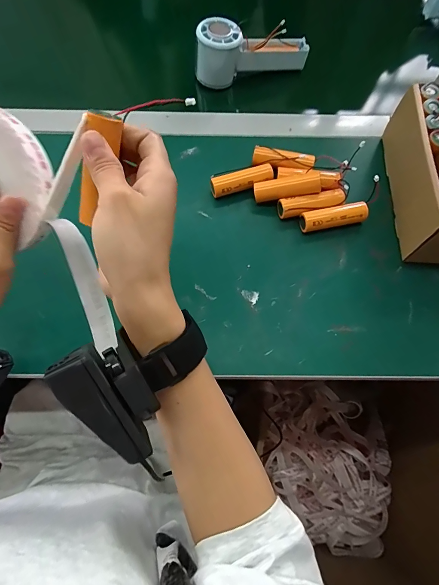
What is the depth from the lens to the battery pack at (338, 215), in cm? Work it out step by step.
Opposite edges: (299, 223), (368, 210)
Physical size parallel to the image plane ≈ 7.8 cm
Size in the image = √((368 − 299)² + (223 − 210)²) = 70 px
Focal length ≈ 330 px
Depth = focal length × physical size ÷ size in the image = 330 × 7.8 ÷ 70 = 36.8 cm
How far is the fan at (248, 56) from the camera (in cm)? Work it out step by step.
Opposite edges: (196, 52), (309, 52)
Physical size parallel to the image plane ≈ 15.1 cm
Size in the image = 309 − 196 = 113 px
Depth = focal length × physical size ÷ size in the image = 330 × 15.1 ÷ 113 = 44.1 cm
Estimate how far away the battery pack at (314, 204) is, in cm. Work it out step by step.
Opposite edges: (277, 210), (346, 197)
Physical size parallel to the image plane ≈ 7.8 cm
Size in the image = √((346 − 277)² + (210 − 197)²) = 70 px
Depth = focal length × physical size ÷ size in the image = 330 × 7.8 ÷ 70 = 36.8 cm
